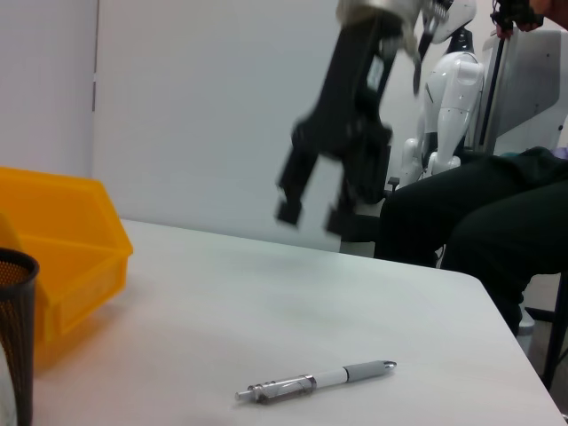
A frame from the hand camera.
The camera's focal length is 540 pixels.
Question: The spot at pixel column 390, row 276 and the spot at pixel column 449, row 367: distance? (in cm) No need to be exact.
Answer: About 24 cm.

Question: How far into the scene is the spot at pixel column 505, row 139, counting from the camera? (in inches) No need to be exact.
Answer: About 75 in.

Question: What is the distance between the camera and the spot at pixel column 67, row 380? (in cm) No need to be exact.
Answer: About 39 cm.

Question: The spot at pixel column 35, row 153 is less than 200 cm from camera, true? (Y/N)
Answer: Y.

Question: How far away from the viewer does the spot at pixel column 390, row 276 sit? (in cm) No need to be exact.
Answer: About 72 cm.

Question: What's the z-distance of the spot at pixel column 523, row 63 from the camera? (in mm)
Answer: About 1871 mm.

